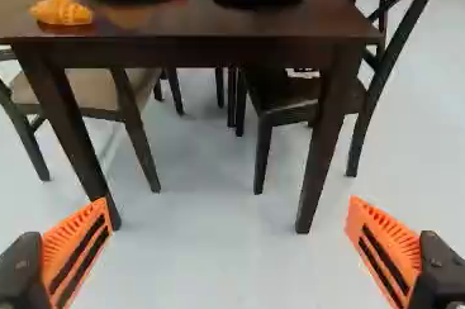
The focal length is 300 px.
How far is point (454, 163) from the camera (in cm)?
131.8
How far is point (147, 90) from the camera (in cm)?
102.6
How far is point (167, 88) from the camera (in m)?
1.810
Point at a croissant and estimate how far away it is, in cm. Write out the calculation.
Pixel: (63, 13)
Opposite edges: (29, 10), (90, 10)
Size in pixels = 90 - 29 = 61 px
Physical size ≈ 12.9 cm
Depth = focal length × physical size / size in pixels = 300 × 12.9 / 61 = 63.4 cm
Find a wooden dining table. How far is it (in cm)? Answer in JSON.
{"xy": [190, 53], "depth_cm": 62.5}
